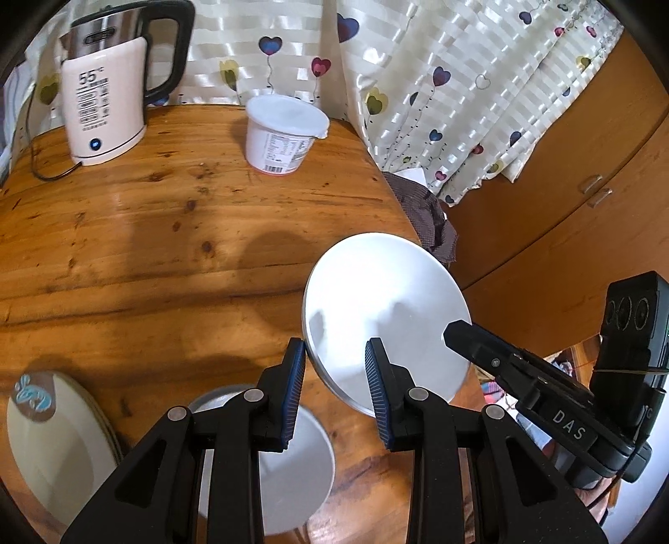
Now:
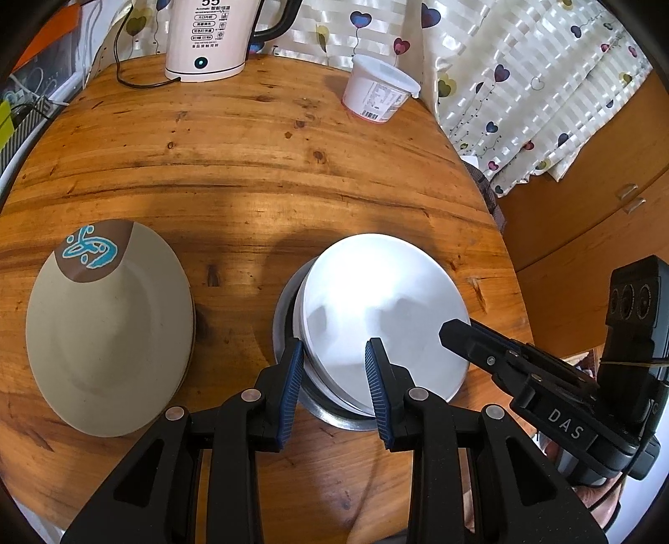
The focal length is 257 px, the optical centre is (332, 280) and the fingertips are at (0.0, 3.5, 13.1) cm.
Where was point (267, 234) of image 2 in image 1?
[160, 363]
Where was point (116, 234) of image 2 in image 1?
[46, 384]
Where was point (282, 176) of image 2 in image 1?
[169, 288]
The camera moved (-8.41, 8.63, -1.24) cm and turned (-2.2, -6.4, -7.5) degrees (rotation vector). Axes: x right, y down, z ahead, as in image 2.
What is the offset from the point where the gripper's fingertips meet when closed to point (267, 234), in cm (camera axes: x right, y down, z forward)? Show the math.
In image 1: (160, 363)
Lens distortion: too large to triangulate
Estimated depth ≈ 21.5 cm
Right of the camera ≈ -5.7 cm
Down from the camera ≈ -3.9 cm
Offset = (right, down, depth) - fingertips = (-5.7, -3.9, 21.5) - (0.0, 3.5, 13.1) = (-5.7, -7.4, 8.4) cm
Between the fingers? no
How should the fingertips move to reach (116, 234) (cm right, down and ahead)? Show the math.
In image 1: (46, 384)
Lens distortion: too large to triangulate
Estimated depth ≈ 13.5 cm
Right of the camera ≈ -15.7 cm
Down from the camera ≈ -3.3 cm
Offset = (right, down, depth) - fingertips = (-15.7, -3.3, 13.5) - (0.0, 3.5, 13.1) = (-15.7, -6.8, 0.4) cm
Between the fingers? no
